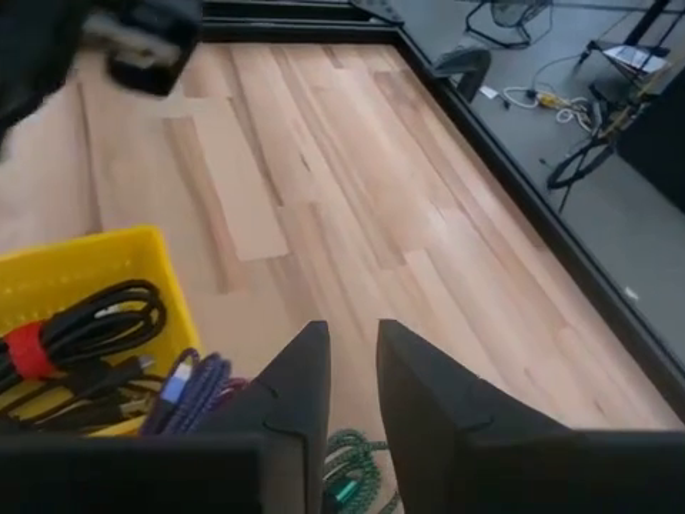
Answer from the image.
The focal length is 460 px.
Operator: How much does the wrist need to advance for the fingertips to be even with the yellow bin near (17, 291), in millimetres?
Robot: 136 mm or so.
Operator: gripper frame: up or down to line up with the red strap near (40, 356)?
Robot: To aim directly at the red strap near (40, 356), the end effector must shift, in its own frame, down.
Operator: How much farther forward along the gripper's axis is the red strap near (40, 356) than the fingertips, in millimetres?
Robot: Approximately 104 mm.
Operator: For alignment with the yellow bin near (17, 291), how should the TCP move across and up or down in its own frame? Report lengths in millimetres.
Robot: It's 175 mm left and 51 mm down in the gripper's frame.
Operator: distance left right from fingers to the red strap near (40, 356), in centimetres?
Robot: Maybe 14.9 cm left.
